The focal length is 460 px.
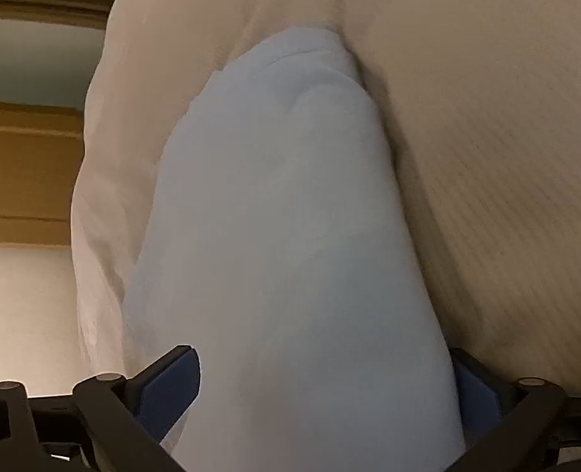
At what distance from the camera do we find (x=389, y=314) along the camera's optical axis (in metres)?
0.128

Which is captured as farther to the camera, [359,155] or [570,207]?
[359,155]

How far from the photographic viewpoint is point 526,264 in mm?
109

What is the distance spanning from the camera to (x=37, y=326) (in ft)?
5.358

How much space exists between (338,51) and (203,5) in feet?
0.652

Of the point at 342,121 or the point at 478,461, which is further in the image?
the point at 342,121

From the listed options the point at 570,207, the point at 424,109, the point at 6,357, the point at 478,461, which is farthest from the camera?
the point at 6,357

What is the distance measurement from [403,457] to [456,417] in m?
0.017

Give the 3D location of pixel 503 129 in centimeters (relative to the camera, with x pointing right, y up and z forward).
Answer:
(5.6, 2.9, 11.4)

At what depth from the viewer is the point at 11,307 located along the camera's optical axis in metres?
1.619

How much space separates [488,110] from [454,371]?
0.241ft

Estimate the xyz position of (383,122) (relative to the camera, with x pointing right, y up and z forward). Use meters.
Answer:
(0.032, 0.040, 0.160)

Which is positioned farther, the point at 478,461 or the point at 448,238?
the point at 448,238

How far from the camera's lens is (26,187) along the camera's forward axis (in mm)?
1833

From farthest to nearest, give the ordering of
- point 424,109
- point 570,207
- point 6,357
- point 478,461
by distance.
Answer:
point 6,357 > point 424,109 > point 570,207 > point 478,461

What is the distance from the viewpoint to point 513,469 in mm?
60

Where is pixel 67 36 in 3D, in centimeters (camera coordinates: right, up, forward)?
(-152.5, 136.1, 275.4)

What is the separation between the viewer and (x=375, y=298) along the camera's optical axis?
0.131 m

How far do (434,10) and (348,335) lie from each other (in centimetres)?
10.5

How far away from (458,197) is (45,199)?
2.052 m

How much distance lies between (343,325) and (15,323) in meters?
1.854

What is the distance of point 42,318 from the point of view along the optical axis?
166.1 cm

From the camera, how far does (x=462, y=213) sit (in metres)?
0.128
